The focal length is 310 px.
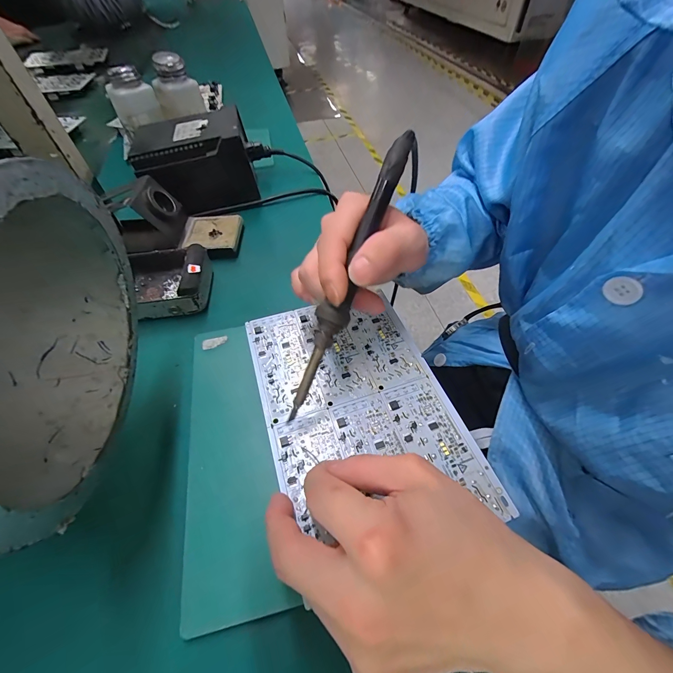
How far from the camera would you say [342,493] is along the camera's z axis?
5.68 inches

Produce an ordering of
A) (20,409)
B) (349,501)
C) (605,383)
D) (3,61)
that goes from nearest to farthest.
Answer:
(349,501)
(20,409)
(605,383)
(3,61)

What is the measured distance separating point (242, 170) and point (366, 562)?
0.45 m

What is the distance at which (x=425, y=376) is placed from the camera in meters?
0.25

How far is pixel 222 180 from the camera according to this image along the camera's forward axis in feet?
1.36

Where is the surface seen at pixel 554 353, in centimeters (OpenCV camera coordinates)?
(18.7, 1.4, 26.5)

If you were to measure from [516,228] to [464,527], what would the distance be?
0.29 m

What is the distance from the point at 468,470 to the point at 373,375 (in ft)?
0.31

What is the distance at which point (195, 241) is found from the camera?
379 mm

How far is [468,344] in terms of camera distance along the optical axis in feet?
1.43

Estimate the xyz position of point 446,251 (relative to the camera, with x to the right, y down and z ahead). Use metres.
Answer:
(0.091, -0.071, 0.257)

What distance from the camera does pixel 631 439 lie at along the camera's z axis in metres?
0.21

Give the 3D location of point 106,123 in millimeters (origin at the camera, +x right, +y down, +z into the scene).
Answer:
(-436, -404, 587)

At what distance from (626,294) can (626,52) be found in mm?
149

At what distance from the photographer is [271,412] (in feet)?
0.76

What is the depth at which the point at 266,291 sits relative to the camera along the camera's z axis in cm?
36.6

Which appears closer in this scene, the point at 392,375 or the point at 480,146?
the point at 392,375

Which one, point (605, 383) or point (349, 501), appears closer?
point (349, 501)

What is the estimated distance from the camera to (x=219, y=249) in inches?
14.38

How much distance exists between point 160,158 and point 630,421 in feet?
1.73

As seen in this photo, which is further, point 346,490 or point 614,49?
point 614,49

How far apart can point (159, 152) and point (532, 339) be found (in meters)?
0.46

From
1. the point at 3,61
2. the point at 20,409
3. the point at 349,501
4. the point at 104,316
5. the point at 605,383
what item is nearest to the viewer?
the point at 349,501
